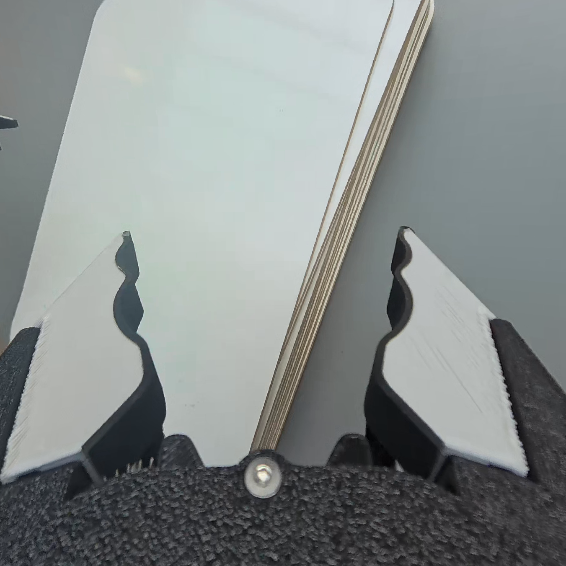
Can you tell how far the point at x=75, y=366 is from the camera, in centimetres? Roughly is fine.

The depth is 7 centimetres.

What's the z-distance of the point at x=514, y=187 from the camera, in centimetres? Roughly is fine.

Approximately 18 centimetres.

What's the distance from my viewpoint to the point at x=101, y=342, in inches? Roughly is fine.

It's roughly 3 inches from the lens.

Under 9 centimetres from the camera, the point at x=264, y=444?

no

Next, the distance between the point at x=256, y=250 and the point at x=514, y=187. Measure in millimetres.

Approximately 140 millimetres.

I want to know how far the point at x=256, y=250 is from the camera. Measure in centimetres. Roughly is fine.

Close to 19 centimetres.

